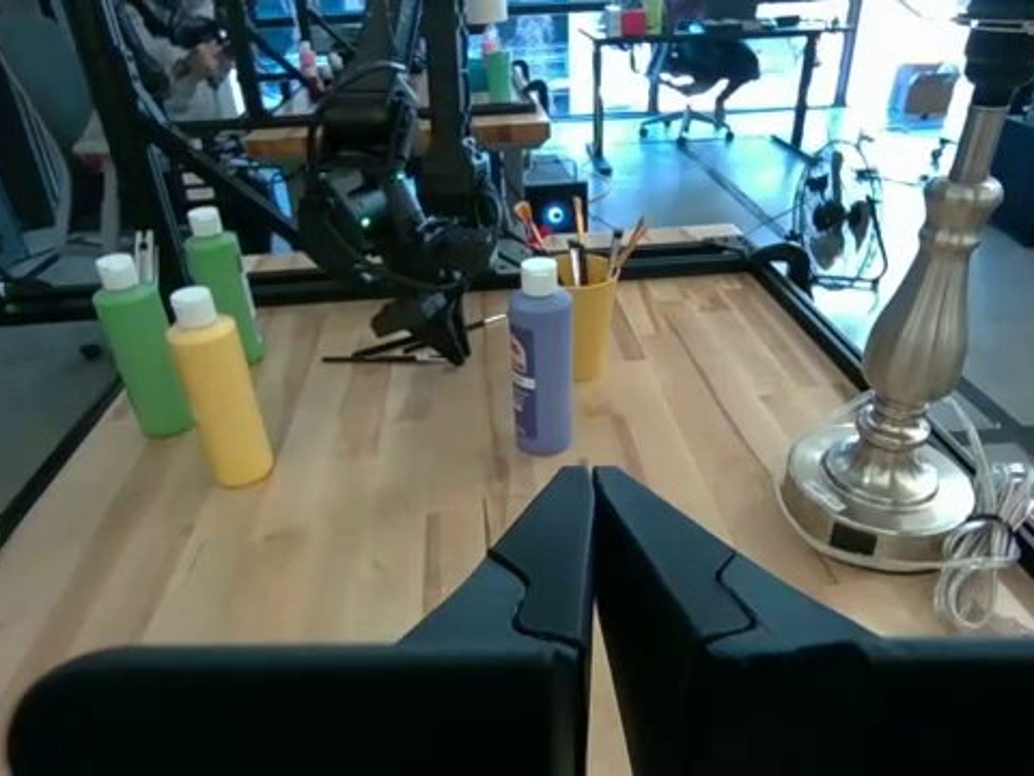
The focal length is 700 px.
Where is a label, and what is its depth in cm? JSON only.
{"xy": [524, 356], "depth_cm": 55.1}
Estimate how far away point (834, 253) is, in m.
2.57
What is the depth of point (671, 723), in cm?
6.8
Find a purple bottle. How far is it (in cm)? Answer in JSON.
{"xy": [543, 309], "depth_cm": 52.4}
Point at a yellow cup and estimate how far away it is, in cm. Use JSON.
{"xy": [595, 294], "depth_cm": 64.0}
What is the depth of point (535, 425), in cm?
58.3
